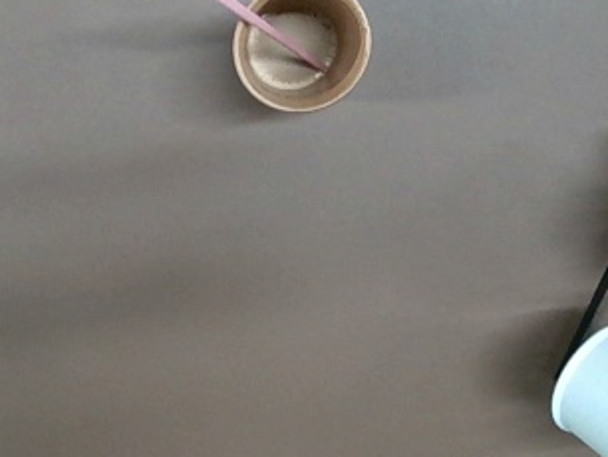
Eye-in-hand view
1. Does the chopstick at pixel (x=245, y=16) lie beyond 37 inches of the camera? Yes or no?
no
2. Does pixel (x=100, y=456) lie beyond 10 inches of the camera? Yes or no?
yes
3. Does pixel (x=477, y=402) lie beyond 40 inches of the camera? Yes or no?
no
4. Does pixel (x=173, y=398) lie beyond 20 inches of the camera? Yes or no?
yes
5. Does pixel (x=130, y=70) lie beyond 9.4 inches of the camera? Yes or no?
yes
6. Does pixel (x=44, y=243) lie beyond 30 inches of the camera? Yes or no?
no
